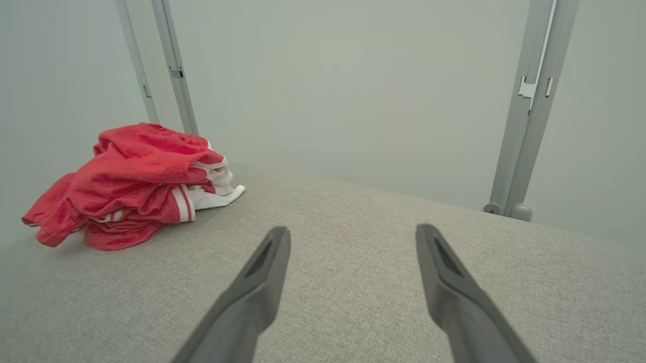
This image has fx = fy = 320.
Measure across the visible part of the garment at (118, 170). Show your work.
Physical span ~ 13.4 cm
Edges: (102, 133), (148, 238)
Span in pixels = sqrt((148 - 102)**2 + (238 - 133)**2) = 115 px
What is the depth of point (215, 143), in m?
1.085
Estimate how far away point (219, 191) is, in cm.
43.9
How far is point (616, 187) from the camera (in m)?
0.583
